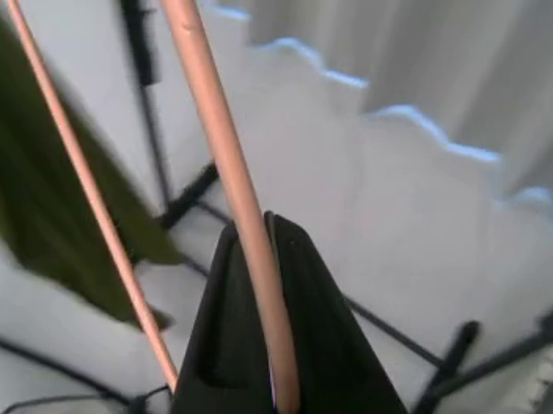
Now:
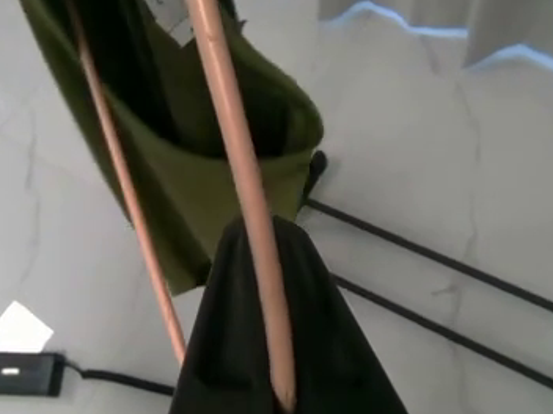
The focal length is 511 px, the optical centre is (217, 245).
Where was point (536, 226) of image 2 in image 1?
[390, 260]
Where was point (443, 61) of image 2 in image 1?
[343, 105]
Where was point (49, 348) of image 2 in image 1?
out of view
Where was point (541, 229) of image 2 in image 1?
[393, 263]
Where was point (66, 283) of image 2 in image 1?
out of view
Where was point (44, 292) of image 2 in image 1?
out of view
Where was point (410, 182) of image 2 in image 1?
[294, 202]
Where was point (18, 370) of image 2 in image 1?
out of view
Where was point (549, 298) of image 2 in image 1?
[387, 323]
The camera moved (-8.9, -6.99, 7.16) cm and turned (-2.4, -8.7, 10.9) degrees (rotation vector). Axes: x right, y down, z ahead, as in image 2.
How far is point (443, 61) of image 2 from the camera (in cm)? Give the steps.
In image 1: (343, 105)
Lens distortion: small
With the camera's turn undone = (343, 105) rotated by (2.4, 8.7, -10.9) degrees = (398, 44)
Parallax in x = 398 - 443 = -45 px
Pixels from centre = 398 - 217 = 181 px
Depth = (focal length * move right - pixels from centre * move ahead) / parallax = (511 * (-8.9) - 181 * 7.16) / (-45) = (-4547.9 - 1295.96) / (-45) = -5843.86 / (-45) = 129.9 cm
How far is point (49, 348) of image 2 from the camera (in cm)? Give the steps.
In image 1: out of view, so can't triangulate
Estimated depth ≈ 122.9 cm
